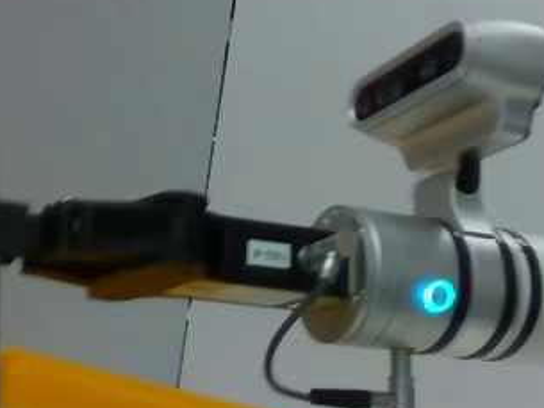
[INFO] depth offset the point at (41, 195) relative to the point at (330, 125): -19.5 cm.
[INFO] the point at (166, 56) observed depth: 89.5 cm.
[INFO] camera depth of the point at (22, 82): 72.7 cm.
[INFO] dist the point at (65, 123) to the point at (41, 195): 5.6 cm.
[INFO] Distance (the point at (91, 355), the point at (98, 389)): 26.5 cm.
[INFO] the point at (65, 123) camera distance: 77.6 cm.
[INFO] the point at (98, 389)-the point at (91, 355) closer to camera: The point at (98, 389).
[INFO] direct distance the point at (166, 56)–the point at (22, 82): 19.1 cm.
